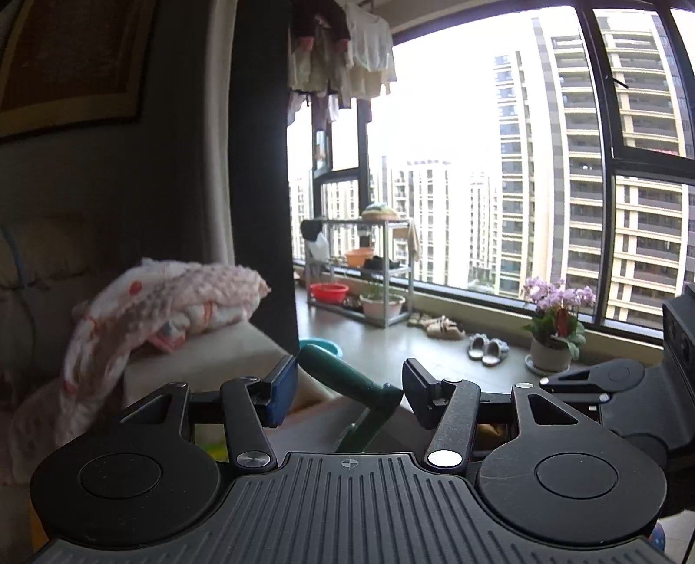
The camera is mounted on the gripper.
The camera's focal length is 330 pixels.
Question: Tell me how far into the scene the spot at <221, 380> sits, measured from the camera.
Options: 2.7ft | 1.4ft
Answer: 1.4ft

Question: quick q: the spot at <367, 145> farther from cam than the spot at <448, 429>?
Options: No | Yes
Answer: Yes

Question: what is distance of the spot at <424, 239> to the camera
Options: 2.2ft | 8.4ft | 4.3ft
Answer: 8.4ft

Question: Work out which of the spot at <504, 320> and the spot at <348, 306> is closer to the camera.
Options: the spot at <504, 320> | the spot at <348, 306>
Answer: the spot at <504, 320>

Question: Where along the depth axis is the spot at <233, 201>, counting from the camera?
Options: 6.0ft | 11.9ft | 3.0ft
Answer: 3.0ft

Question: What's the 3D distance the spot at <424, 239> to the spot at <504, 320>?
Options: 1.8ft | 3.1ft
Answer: 3.1ft

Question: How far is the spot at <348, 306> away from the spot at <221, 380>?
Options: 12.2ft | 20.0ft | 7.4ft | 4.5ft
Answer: 7.4ft

